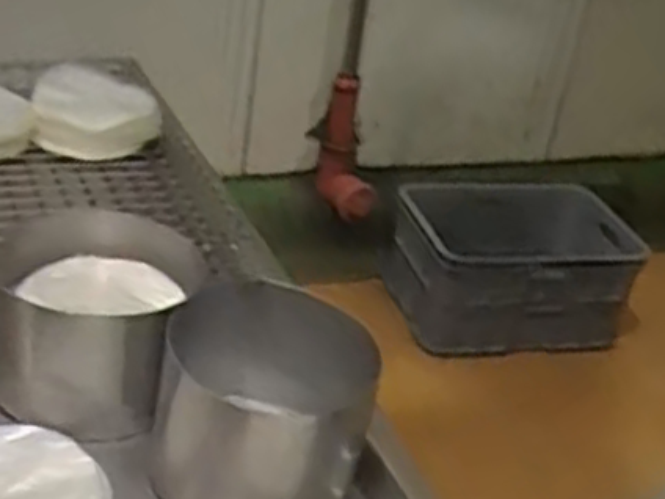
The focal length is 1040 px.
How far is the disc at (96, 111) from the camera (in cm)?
113.6
